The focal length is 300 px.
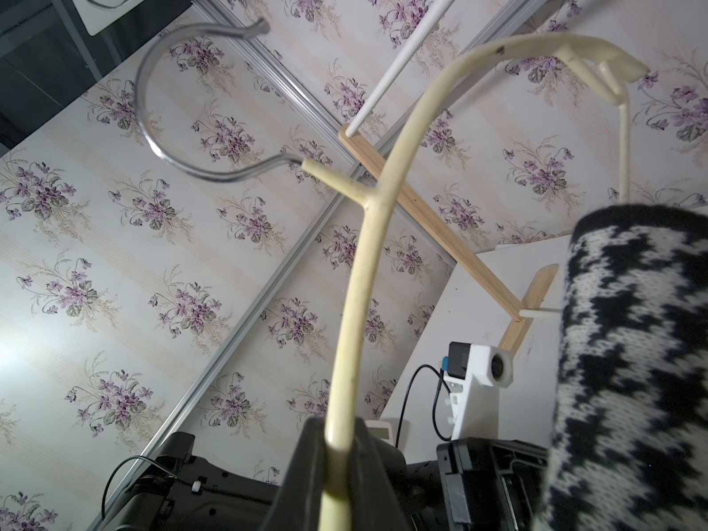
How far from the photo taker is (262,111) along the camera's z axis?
743 millimetres

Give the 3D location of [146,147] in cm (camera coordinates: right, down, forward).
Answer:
(-46.5, -24.5, 62.5)

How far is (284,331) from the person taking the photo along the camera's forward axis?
712 millimetres

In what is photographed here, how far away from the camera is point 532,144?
591 mm

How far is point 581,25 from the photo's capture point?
434 mm

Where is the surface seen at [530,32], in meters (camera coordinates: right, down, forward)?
(0.262, -0.327, 0.470)

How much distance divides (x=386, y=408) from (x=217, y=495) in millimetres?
521

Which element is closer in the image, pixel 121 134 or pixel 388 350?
pixel 121 134

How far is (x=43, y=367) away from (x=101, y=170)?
37.5cm

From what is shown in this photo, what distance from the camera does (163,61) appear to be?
2.148 feet

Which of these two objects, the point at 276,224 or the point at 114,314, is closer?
the point at 114,314

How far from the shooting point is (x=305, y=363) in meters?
0.724

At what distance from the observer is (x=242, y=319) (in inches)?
25.32

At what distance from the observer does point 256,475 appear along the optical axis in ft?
2.127

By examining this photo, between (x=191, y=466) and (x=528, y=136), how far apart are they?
2.291 ft

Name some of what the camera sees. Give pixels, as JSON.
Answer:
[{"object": "hanger", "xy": [366, 257]}, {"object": "wire hook", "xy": [142, 96]}]

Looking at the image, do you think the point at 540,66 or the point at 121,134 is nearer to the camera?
the point at 540,66

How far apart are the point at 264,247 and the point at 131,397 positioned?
398mm
